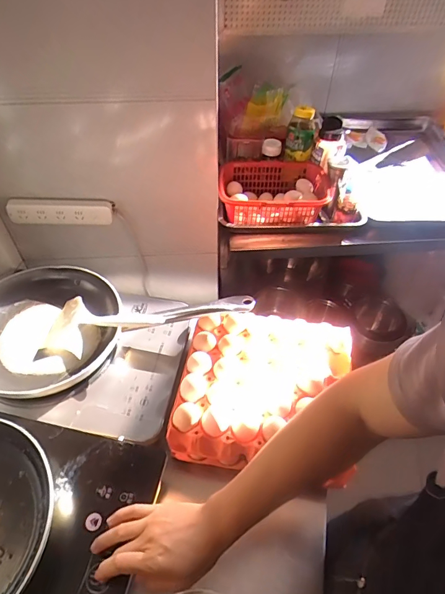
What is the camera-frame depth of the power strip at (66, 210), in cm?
90.3
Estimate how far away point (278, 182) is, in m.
0.998
